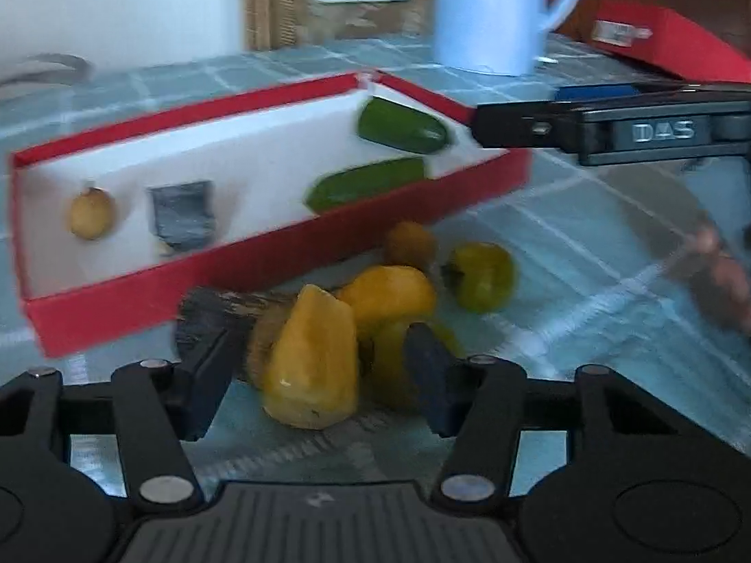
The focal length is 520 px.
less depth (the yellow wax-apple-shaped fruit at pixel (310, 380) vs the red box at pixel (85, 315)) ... The yellow wax-apple-shaped fruit
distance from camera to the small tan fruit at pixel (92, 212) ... 27 centimetres
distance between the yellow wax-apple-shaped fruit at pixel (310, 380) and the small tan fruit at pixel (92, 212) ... 18 centimetres
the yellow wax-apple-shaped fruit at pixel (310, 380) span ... 5 centimetres
